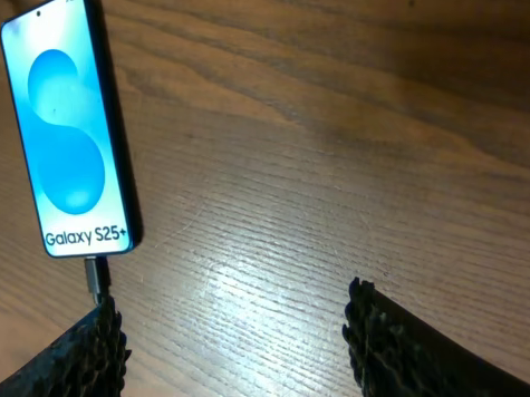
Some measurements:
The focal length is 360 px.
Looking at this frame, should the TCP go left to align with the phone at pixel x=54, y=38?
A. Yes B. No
A.
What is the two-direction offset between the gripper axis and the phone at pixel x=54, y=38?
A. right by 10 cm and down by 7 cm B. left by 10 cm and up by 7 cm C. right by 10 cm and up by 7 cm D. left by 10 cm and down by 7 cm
B.
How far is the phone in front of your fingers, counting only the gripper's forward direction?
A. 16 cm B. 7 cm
A.
